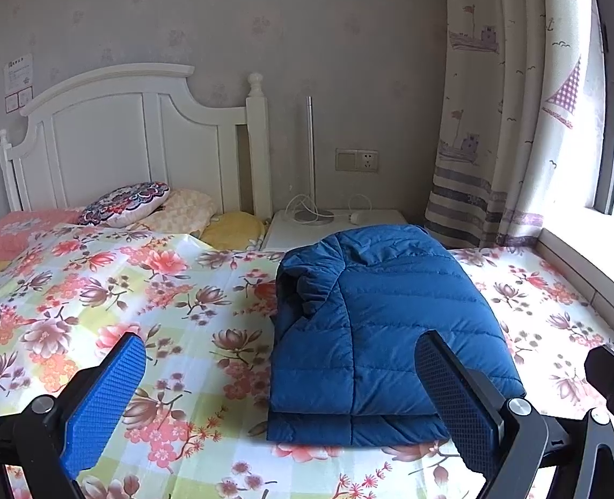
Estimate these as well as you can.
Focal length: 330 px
Input: Assess if pixel (102, 211) is at a larger distance from the camera than pixel (432, 106). Write 1 for yes and 0 for no.
Output: 0
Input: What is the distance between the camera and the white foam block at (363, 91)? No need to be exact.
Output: No white foam block in view.
Input: Let me know whether the headboard at (125, 143) is farther from the camera than 300 centimetres. Write 1 for yes and 0 for no.
Output: 0
Input: Distance of the blue padded jacket at (388, 336) from the lens? No need to be exact.
Output: 28 centimetres.
